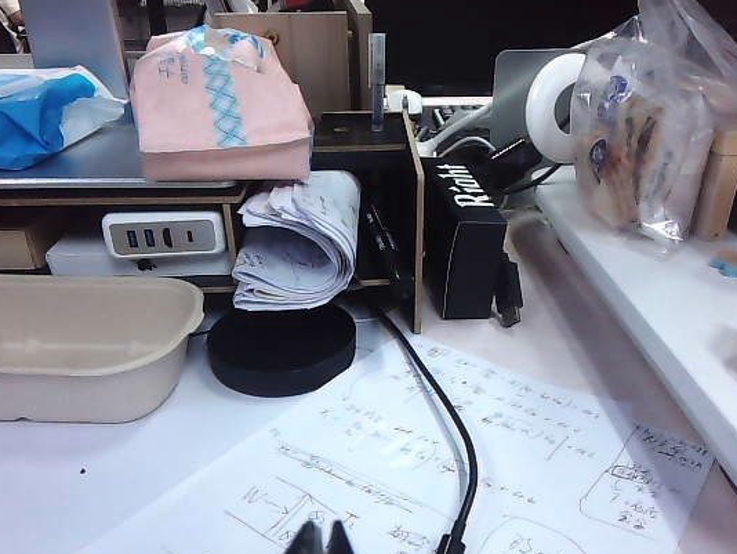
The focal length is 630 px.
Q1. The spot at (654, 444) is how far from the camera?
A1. 0.354m

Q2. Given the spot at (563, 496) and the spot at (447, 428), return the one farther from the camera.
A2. The spot at (447, 428)

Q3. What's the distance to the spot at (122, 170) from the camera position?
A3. 0.424m

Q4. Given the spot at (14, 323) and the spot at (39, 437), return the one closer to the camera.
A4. The spot at (39, 437)

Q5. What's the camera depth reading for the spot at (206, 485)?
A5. 0.329m

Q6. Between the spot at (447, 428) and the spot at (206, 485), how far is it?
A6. 0.138m

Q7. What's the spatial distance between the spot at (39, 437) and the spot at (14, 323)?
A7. 0.108m

